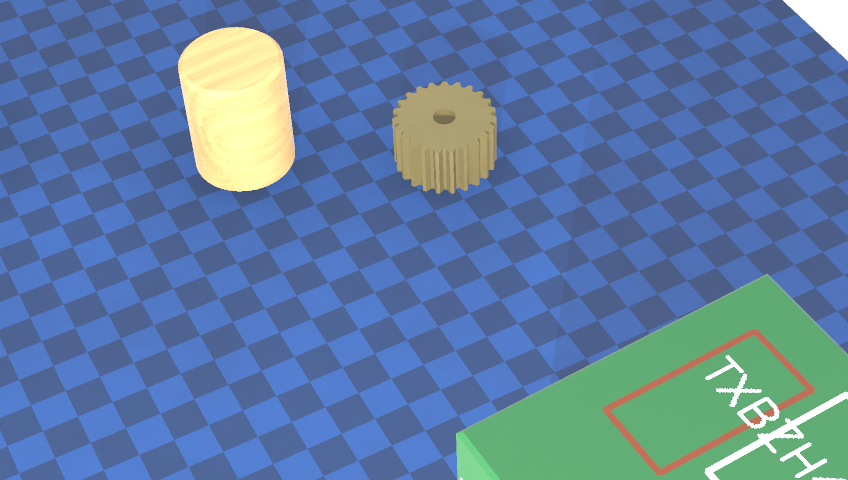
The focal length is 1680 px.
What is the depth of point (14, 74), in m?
0.634
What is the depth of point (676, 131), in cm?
60.1
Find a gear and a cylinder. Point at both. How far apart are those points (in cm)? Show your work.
Gear: pixel (445, 137), depth ≈ 57.5 cm
Cylinder: pixel (237, 108), depth ≈ 55.8 cm
Difference across the image ≈ 7.0 cm
Depth difference = 57.5 − 55.8 = 1.7 cm
Straight-line distance = √(difference across the image² + depth difference²) = √(7.0² + 1.7²) = 7.2 cm
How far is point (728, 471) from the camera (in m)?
0.251
